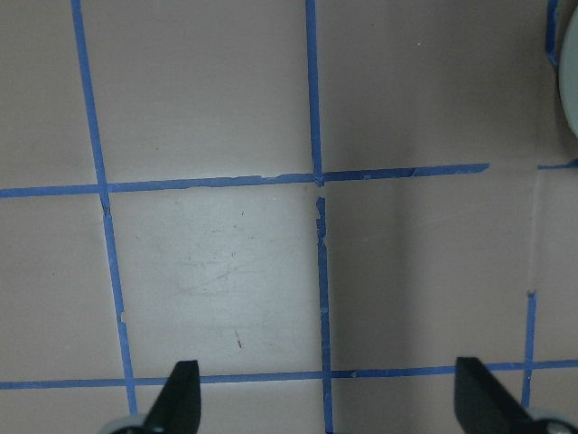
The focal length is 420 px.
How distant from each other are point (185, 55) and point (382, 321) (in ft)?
1.189

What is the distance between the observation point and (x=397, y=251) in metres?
0.470

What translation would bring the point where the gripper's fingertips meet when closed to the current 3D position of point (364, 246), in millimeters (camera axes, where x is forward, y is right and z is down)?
(309, 69, -27)

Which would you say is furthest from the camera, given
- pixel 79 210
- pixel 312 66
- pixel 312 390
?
pixel 312 390

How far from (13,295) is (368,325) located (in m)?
0.416

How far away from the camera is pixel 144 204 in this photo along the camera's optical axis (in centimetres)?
46.2

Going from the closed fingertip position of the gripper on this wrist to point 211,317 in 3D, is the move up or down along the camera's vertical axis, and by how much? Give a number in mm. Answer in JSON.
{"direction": "down", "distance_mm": 58}

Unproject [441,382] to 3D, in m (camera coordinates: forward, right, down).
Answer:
(0.502, 0.179, 0.197)

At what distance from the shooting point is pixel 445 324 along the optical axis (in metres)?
0.487

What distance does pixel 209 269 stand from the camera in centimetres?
47.6

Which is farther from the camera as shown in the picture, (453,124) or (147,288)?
(147,288)

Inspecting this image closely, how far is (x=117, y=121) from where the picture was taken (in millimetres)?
444

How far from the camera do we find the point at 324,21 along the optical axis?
1.383ft

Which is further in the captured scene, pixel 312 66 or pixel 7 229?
pixel 7 229

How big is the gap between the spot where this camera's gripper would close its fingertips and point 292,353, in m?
0.352

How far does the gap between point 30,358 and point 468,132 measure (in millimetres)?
567

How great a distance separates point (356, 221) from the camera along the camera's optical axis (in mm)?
463

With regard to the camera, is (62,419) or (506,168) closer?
(506,168)

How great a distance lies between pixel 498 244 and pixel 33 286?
0.530 meters

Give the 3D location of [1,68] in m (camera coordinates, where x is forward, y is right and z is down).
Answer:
(0.434, -0.303, -0.157)

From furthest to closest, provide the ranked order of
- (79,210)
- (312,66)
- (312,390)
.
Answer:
(312,390) > (79,210) > (312,66)

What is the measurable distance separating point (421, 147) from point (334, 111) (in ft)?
0.329

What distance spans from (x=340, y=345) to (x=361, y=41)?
0.337 meters

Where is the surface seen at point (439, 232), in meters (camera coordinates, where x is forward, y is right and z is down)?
(0.465, 0.164, 0.016)

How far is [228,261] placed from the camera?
474mm

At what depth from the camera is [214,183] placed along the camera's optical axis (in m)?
0.456

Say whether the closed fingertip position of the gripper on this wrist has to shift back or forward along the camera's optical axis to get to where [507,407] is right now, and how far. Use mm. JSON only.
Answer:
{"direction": "back", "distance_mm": 48}
